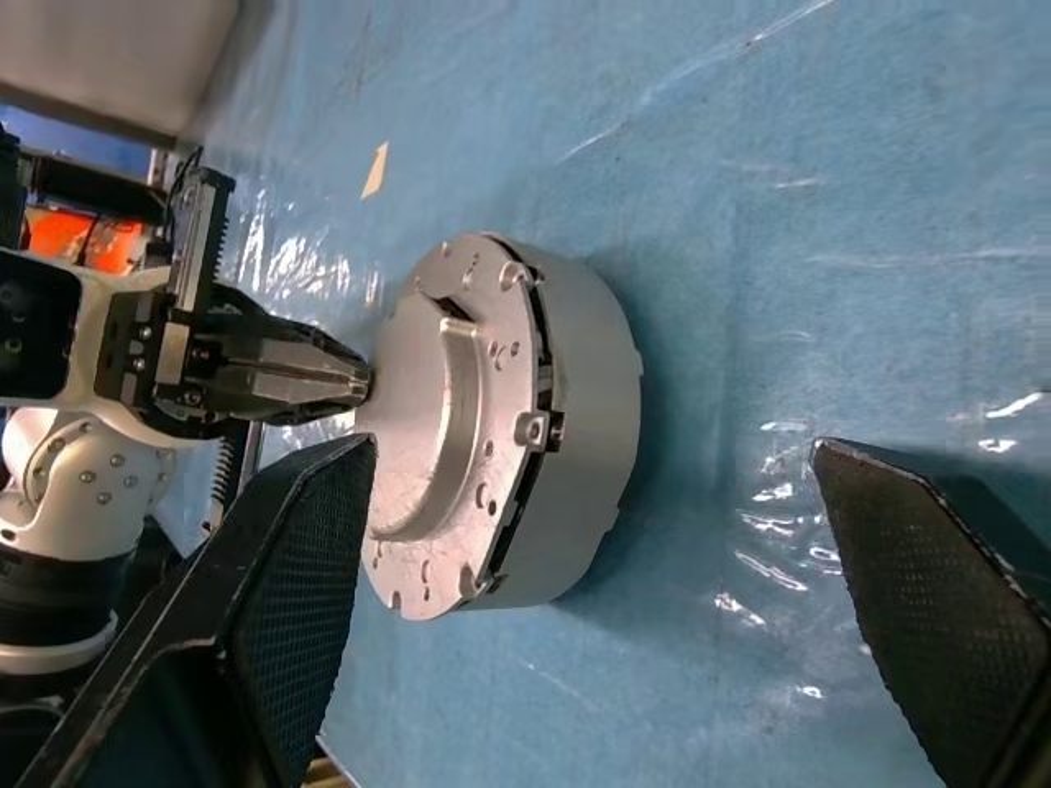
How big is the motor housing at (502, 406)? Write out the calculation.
Real size ≈ 8.3 cm
Opposite edges: (448, 612), (544, 252)
Size in the image = √((544 − 448)² + (612 − 252)²) = 373 px
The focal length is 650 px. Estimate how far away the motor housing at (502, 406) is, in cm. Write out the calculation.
Distance from the camera = focal length × real size / size in the image = 650 × 8.3 / 373 = 14.5 cm
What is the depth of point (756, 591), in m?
0.124
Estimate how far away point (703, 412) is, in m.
0.137
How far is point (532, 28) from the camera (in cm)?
21.0
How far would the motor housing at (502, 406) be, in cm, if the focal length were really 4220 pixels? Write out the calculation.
Distance from the camera = focal length × real size / size in the image = 4220 × 8.3 / 373 = 93.9 cm
